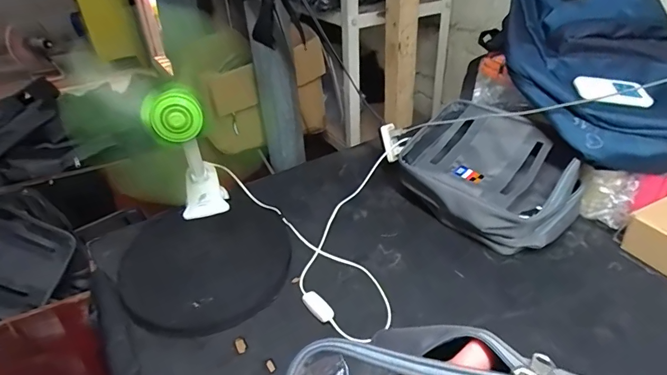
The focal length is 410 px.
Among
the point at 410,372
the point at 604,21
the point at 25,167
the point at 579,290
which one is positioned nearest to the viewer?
the point at 410,372

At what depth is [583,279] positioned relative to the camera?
644mm

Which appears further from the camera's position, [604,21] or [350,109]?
[350,109]

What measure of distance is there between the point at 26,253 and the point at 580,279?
4.008ft

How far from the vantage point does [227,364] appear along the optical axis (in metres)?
0.555

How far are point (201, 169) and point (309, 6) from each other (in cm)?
73.9

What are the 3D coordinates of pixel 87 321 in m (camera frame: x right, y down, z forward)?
(-0.552, 0.302, 0.911)

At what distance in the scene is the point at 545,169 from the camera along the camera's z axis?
2.366ft

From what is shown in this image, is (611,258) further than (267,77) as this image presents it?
No

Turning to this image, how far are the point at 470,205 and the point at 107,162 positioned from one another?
1160 mm

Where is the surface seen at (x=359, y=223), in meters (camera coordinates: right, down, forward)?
(0.049, 0.069, 0.776)

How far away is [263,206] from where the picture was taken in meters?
0.813

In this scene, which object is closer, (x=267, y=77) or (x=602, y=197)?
(x=602, y=197)

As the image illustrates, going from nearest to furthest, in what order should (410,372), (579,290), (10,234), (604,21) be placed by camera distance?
(410,372) < (579,290) < (604,21) < (10,234)

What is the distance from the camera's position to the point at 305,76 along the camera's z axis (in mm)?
1360

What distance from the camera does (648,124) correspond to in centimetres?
65.0

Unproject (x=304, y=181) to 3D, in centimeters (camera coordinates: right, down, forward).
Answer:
(-6.5, -1.2, 89.6)

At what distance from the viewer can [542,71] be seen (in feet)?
2.337

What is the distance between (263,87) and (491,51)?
1.977 feet

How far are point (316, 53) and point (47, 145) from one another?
0.997 meters

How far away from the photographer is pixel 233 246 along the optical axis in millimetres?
707

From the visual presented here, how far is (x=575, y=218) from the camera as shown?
0.736 metres

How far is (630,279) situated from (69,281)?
134.9 centimetres
